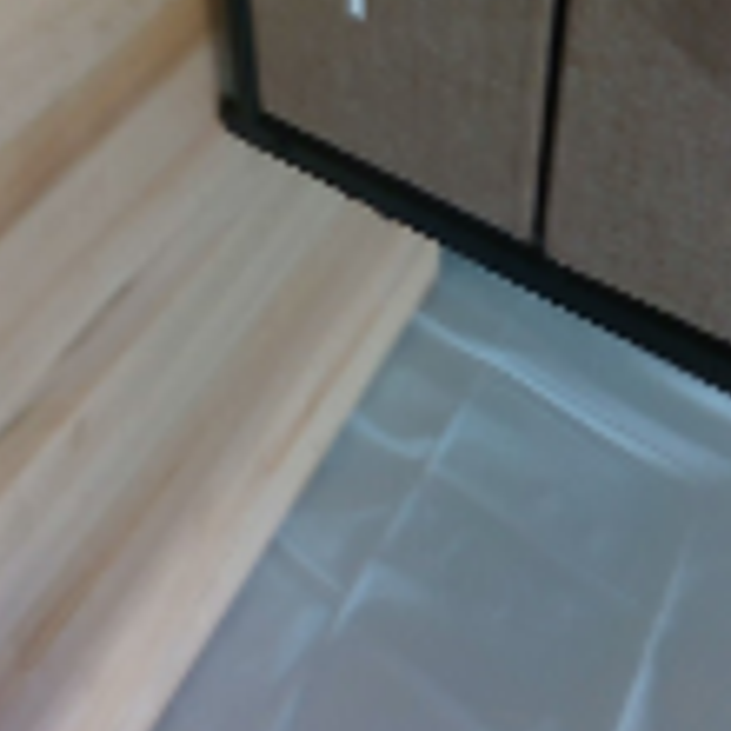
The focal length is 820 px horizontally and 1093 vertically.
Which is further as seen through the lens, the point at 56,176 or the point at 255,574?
the point at 255,574

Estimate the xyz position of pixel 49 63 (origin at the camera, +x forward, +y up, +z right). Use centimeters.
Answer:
(47.1, 12.9, -18.0)

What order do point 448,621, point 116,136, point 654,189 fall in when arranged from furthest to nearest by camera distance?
point 448,621 → point 116,136 → point 654,189

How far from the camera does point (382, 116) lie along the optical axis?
478 millimetres

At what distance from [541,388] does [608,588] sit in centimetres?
18.3

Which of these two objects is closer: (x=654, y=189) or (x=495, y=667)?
(x=654, y=189)

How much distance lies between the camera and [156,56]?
1.757ft

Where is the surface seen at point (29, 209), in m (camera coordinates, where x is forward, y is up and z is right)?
(0.478, 0.068, -0.195)

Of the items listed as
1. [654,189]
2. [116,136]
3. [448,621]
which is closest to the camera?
[654,189]

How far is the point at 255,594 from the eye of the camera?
73.1 cm

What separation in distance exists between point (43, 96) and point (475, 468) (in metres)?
0.477

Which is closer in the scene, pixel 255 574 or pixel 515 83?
pixel 515 83

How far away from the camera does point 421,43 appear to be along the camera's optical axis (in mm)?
440

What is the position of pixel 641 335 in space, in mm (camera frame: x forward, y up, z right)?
(423, 11, 140)

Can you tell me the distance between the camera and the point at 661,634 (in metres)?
0.695

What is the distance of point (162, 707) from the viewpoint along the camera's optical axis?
658mm

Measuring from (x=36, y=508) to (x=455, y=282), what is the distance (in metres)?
0.540

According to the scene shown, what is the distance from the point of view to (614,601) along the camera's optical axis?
71.3 cm

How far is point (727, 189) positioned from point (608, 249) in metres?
0.063

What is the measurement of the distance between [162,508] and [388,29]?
0.329 meters

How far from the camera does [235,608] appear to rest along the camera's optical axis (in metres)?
0.724

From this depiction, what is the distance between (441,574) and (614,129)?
0.413 meters

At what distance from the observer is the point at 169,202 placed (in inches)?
22.52
